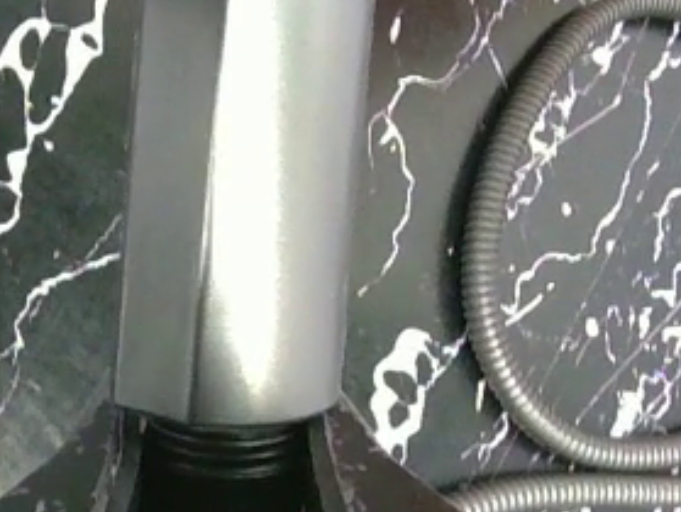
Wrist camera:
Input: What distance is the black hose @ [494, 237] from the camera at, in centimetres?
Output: 36 centimetres
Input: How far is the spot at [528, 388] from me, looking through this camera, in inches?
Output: 14 inches
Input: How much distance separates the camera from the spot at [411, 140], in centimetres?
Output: 36 centimetres
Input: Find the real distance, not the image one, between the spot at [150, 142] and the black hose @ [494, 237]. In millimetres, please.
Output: 266 millimetres
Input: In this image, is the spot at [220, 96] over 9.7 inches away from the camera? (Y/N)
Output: N
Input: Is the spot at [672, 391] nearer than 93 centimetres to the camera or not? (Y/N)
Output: Y
